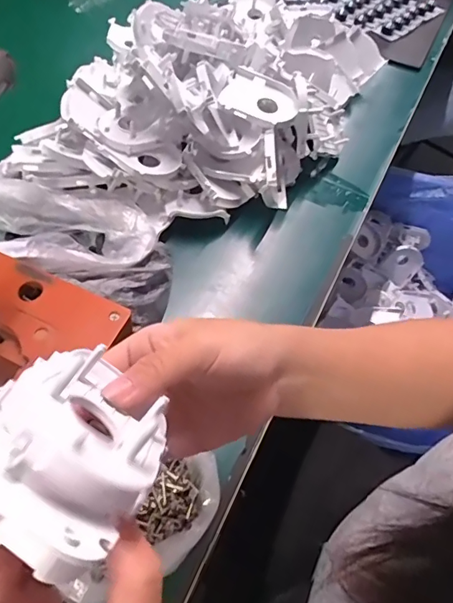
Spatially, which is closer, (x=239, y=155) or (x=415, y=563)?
(x=415, y=563)

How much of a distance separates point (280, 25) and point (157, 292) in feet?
1.467

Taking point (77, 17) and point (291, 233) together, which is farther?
point (77, 17)

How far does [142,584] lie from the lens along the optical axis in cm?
16.9

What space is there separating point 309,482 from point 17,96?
0.903 m

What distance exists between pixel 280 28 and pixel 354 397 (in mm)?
540

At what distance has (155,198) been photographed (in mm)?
477

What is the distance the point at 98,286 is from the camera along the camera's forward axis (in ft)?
1.283

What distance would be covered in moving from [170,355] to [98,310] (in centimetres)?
13.3

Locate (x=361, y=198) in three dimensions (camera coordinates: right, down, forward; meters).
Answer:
(0.154, -0.119, 0.528)

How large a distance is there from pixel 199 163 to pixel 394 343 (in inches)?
10.10

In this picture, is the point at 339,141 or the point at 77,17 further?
the point at 77,17

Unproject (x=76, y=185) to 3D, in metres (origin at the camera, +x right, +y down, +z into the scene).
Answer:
(-0.149, -0.115, 0.448)

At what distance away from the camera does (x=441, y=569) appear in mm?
246

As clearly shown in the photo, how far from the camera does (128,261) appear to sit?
15.89 inches

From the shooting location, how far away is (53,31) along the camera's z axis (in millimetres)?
820

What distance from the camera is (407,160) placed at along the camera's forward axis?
1524mm

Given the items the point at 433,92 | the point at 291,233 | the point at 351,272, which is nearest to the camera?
the point at 291,233

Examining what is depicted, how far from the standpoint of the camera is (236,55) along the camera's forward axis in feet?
1.726

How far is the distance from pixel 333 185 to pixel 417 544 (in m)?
0.384

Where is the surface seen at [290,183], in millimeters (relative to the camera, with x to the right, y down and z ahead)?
(73, -136, 525)

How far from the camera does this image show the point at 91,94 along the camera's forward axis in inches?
19.05

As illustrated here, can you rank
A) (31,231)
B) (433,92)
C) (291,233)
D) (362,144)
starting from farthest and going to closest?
(433,92) > (362,144) > (291,233) > (31,231)
